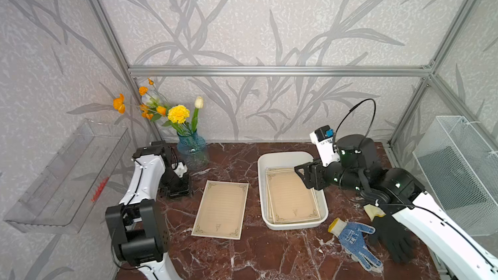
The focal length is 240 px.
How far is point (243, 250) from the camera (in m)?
0.889
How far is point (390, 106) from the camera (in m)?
1.121
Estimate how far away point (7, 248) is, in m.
0.541
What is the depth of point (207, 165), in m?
1.144
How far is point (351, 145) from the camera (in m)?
0.475
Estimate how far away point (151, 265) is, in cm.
53.1
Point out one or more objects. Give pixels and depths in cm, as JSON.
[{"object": "yellow orange flower bouquet", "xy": [152, 105], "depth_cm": 102.0}, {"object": "white wire mesh basket", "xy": [491, 202], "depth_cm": 59.7}, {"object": "blue dotted work glove", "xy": [351, 235], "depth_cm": 91.6}, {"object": "red pen", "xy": [98, 191], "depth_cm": 66.7}, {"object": "blue glass vase", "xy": [193, 149], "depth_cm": 104.5}]
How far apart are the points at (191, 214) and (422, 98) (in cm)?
107.9
